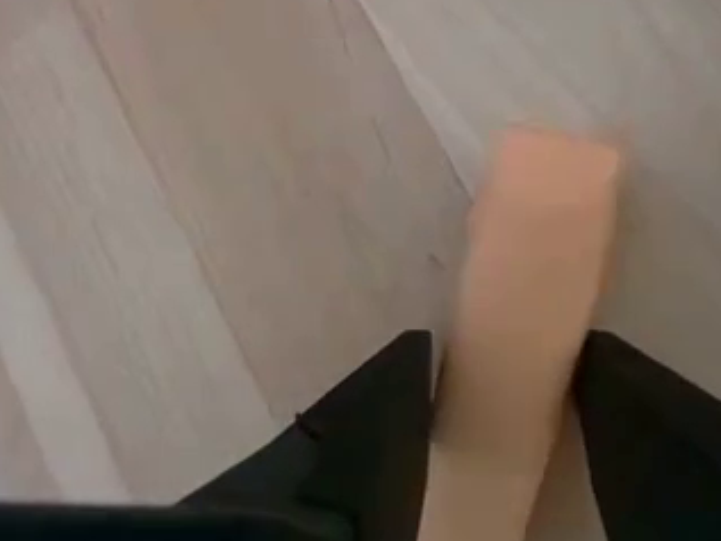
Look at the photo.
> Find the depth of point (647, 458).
roughly 7.7 centimetres
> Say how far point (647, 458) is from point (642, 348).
roughly 2.2 centimetres
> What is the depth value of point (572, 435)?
roughly 9.9 centimetres
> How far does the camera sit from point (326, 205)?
roughly 10.8 centimetres
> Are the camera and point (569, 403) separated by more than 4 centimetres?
yes
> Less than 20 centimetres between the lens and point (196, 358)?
yes
